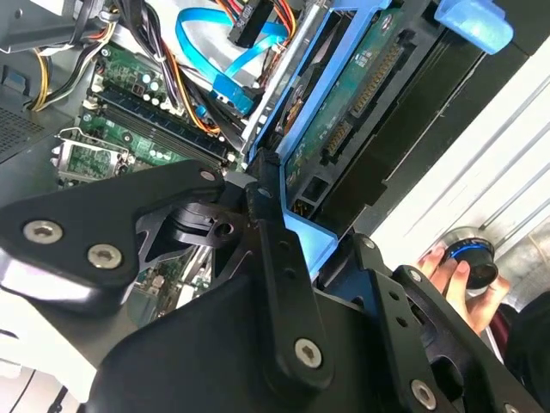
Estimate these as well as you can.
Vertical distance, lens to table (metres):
0.359
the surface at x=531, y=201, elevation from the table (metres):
0.000
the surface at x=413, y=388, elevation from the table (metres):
0.321
